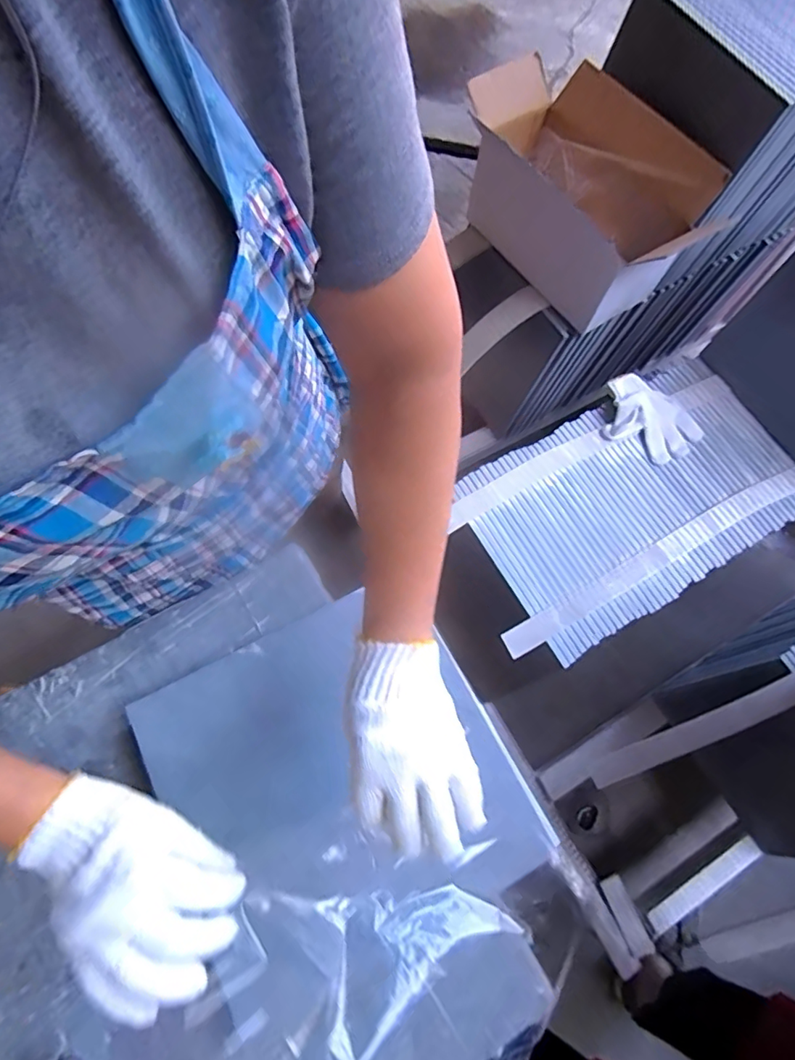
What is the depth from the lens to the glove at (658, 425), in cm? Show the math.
Edge pixels: (607, 382), (698, 442)
Actual span across the view: about 16.9 cm
Apparent span = sqrt((698 - 607)^2 + (442 - 382)^2) = 109 px
Focal length: about 540 px
Depth = focal length * actual span / apparent span = 540 * 16.9 / 109 = 83.7 cm
